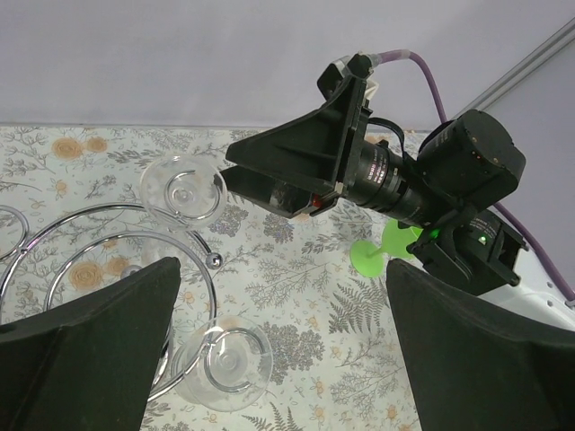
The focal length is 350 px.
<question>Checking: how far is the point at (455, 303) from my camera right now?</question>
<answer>94 mm</answer>
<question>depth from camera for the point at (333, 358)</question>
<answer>558 mm</answer>
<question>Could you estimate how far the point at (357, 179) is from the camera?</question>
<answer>294 mm</answer>
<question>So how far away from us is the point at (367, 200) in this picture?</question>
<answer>311 mm</answer>
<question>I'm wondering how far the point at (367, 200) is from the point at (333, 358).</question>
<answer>344 mm</answer>
